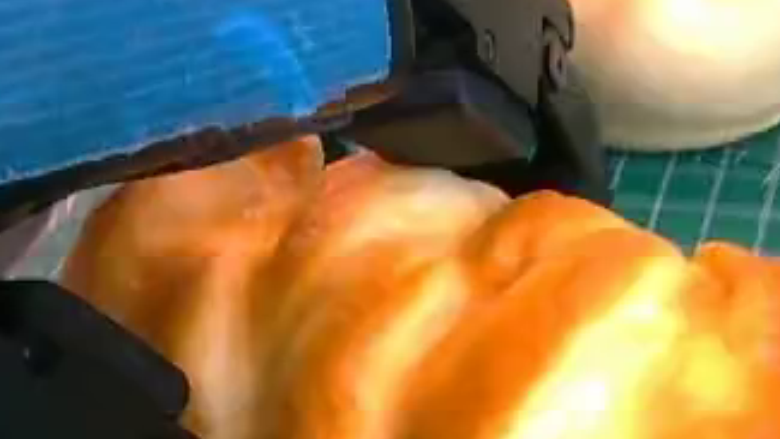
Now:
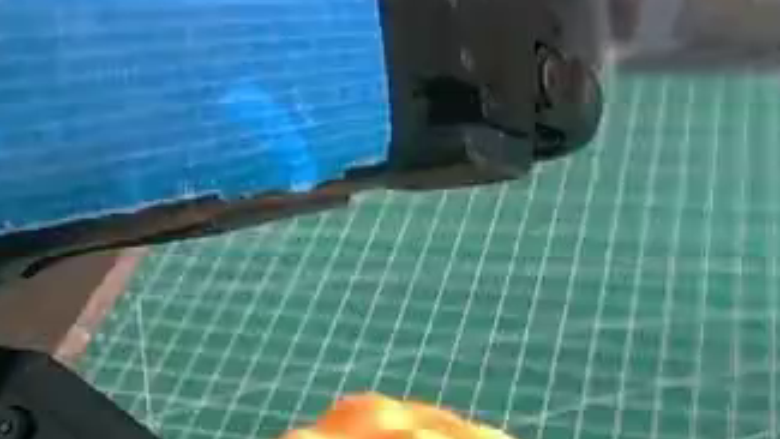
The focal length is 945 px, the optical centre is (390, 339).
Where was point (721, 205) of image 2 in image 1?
out of view
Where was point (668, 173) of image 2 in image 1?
out of view
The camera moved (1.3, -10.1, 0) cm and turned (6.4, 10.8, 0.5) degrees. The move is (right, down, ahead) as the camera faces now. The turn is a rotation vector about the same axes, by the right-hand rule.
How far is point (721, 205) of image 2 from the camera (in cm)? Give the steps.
Match in image 1: out of view, so can't triangulate
Depth: about 29.9 cm
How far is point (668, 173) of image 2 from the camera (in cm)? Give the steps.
Match in image 1: out of view, so can't triangulate
Depth: about 31.3 cm
